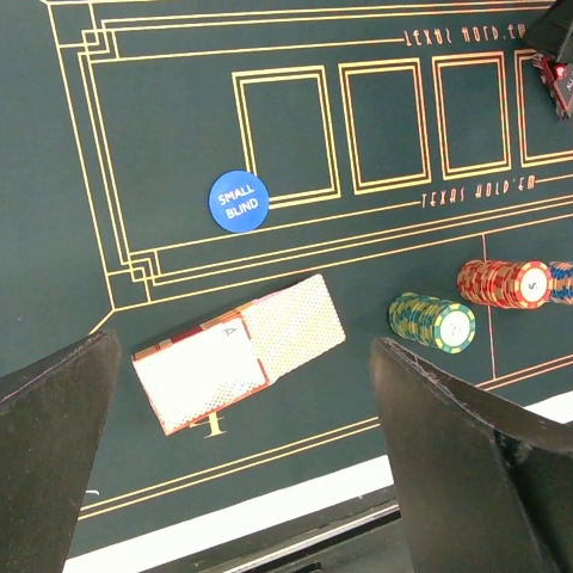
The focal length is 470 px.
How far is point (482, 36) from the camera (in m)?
0.42
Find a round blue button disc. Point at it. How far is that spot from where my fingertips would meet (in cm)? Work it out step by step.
Where the fingertips would meet: pixel (241, 346), depth ≈ 14.9 cm
Round blue button disc: pixel (240, 199), depth ≈ 37.2 cm
Forward = object depth - fingertip depth = 37.2 - 14.9 = 22.3 cm
Right of the fingertips ≈ -0.9 cm
Down from the fingertips ≈ -9.0 cm
Total distance = √(forward² + right² + down²) = √(22.3² + (-0.9)² + (-9.0)²) = 24.1 cm
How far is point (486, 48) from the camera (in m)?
0.42
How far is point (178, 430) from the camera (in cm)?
36.1
